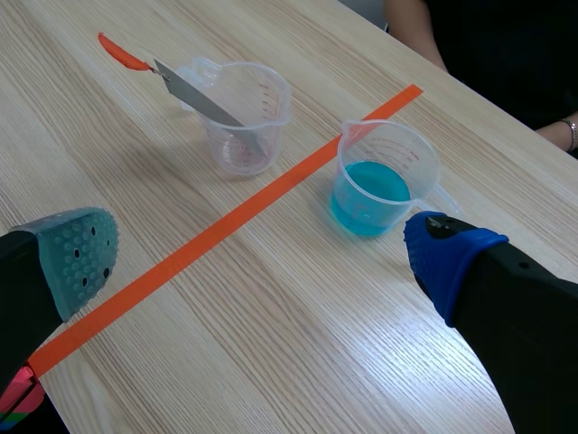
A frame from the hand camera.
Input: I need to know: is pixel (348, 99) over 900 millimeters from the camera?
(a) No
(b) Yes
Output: a
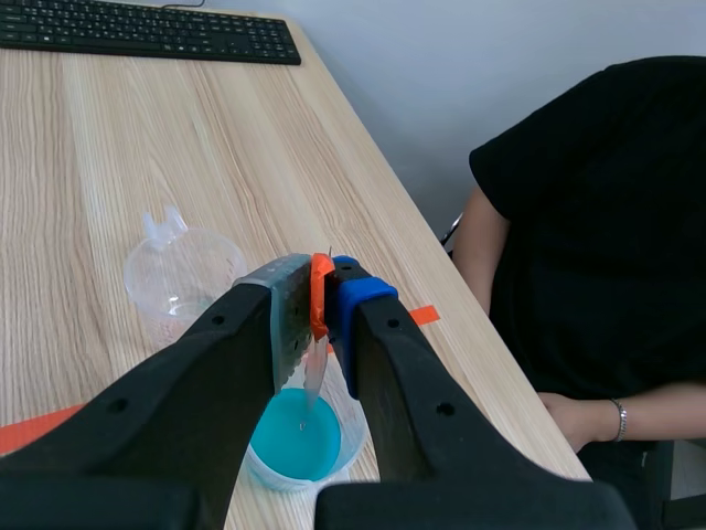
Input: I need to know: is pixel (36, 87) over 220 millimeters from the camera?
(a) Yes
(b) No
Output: a
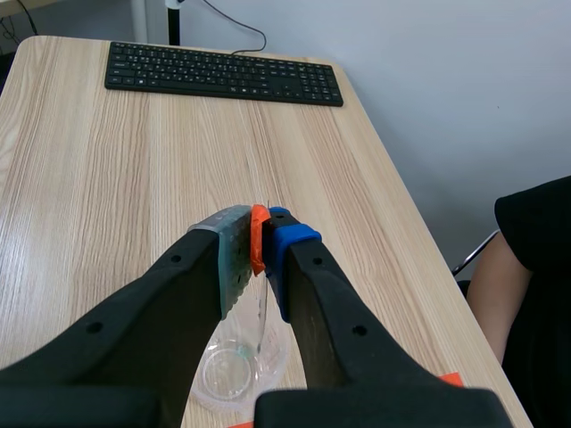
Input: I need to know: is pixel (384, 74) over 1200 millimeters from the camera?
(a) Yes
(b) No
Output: b
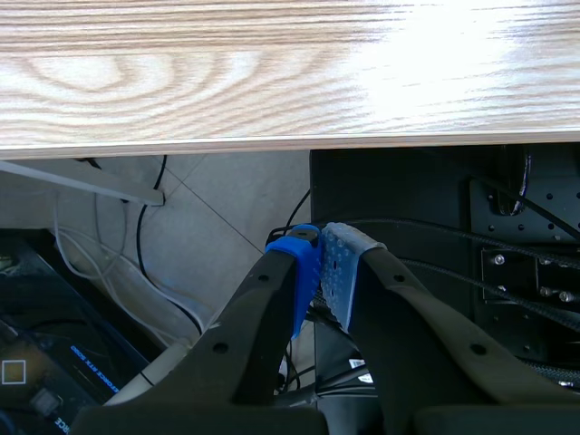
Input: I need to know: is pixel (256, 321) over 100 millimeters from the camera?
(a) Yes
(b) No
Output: b
